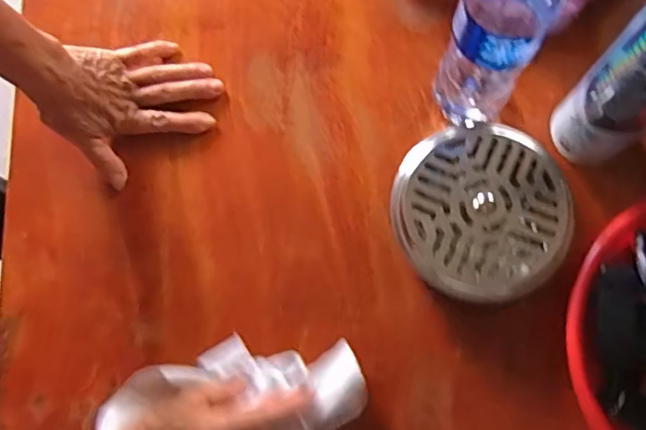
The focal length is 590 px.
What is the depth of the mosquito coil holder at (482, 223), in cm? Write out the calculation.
Opposite edges: (389, 213), (574, 213)
Actual size ≈ 15.4 cm
Apparent size = 574 - 389 = 185 px
Depth = focal length * actual size / apparent size = 590 * 15.4 / 185 = 49.1 cm
